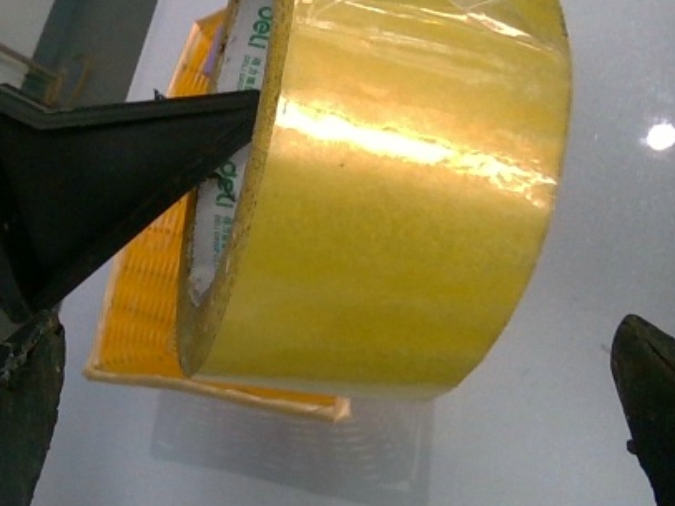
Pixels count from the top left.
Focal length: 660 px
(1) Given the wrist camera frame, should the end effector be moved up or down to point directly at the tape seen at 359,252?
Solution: Up
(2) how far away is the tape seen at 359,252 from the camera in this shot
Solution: 9.4 centimetres
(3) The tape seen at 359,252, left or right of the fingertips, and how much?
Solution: Right by 0.3 centimetres
